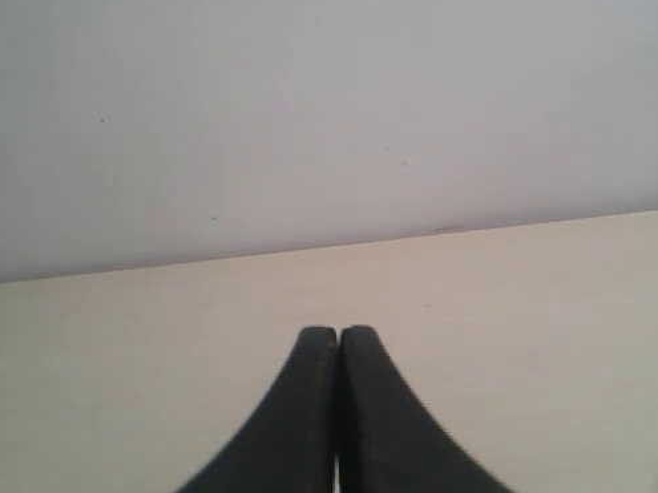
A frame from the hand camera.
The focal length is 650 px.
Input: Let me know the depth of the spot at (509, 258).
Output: 0.660 m
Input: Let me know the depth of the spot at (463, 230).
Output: 0.751 m
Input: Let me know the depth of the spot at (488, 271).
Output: 0.639 m
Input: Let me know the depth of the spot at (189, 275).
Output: 0.693 m
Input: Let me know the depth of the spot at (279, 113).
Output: 0.673 m
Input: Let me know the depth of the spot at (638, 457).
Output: 0.411 m
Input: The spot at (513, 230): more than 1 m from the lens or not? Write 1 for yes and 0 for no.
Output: 0
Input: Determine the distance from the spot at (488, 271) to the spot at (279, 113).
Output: 0.264 m
